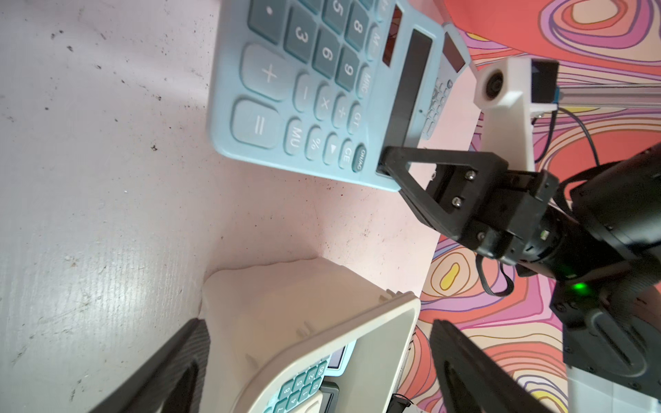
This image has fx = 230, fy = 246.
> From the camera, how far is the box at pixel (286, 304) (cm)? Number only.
19.8
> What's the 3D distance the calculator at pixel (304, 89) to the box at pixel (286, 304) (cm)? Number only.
15.9
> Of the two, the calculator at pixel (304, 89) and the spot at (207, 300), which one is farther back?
spot at (207, 300)
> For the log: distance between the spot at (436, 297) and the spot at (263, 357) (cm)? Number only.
74.5
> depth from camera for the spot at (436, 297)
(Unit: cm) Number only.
75.1
